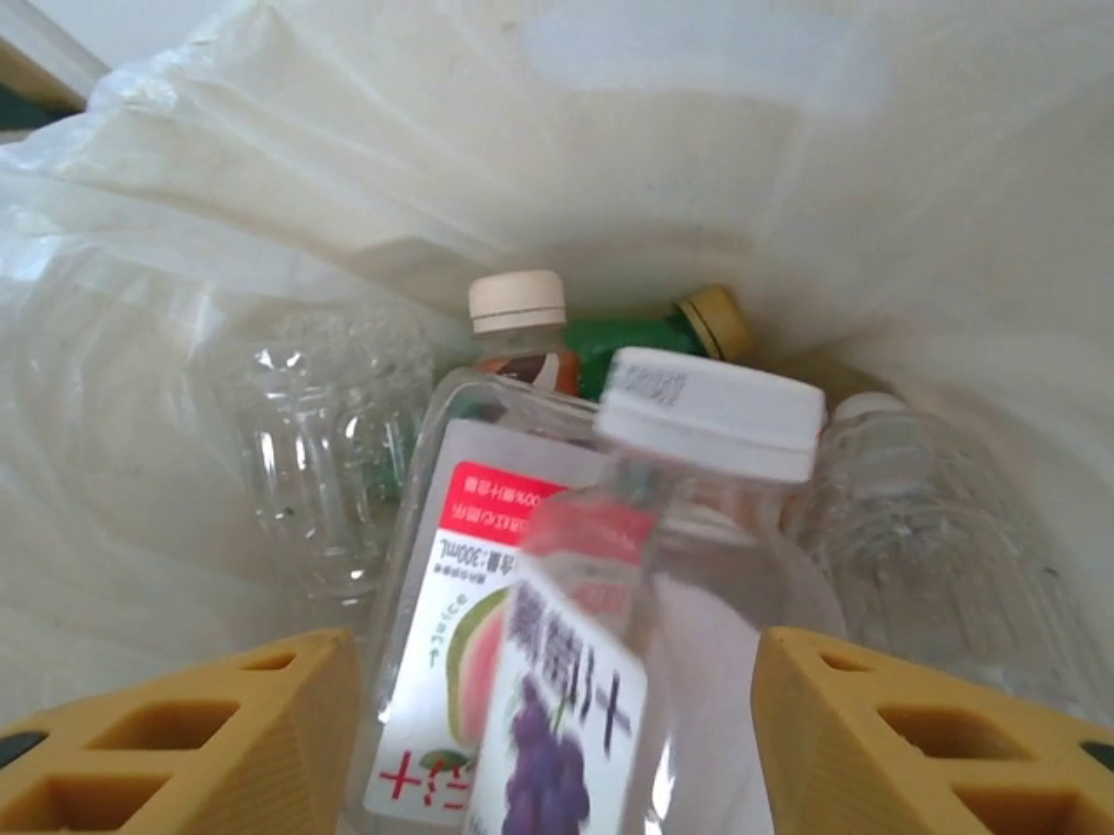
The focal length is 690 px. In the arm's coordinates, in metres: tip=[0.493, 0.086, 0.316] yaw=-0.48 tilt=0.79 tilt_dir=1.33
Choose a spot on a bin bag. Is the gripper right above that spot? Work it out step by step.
Bin bag: at (211, 228)
Going straight down, the gripper lands at: (590, 653)
Error right in the picture ≈ -0.101 m
Error up in the picture ≈ 0.102 m
Picture right, in the arm's axes = (cos(yaw), sin(yaw)) = (cos(-0.48), sin(-0.48)) = (0.887, -0.462)
Picture up, in the arm's axes = (-sin(yaw), cos(yaw)) = (0.462, 0.887)
Move = error right × picture right + error up × picture up = -0.101 × (0.887, -0.462) + 0.102 × (0.462, 0.887) = (-0.042, 0.137) m
New position = tip + move = (0.493, 0.086) + (-0.042, 0.137) = (0.451, 0.223) m
Length of the move = √((-0.042)² + 0.137²) = 0.143 m
Lined up (within 0.02 m)? 0.143 ≥ 0.02, so no
